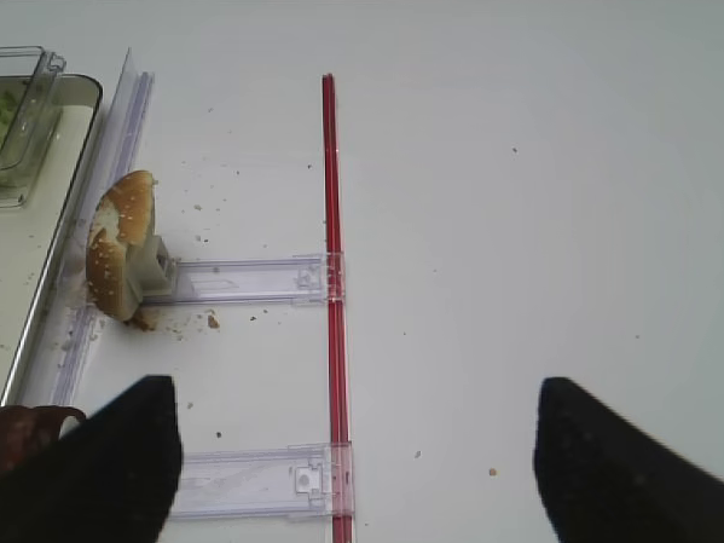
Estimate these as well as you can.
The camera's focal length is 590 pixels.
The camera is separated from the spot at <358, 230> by 44 centimeters.
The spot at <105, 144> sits 48 centimeters from the camera.
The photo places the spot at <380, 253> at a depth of 42 centimeters.
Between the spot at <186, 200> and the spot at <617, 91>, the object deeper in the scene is the spot at <617, 91>.
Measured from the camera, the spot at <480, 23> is 60 centimeters away.
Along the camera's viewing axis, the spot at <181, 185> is 46 centimeters out.
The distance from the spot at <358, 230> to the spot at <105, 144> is 22 centimeters.
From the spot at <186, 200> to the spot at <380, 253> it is 15 centimeters.
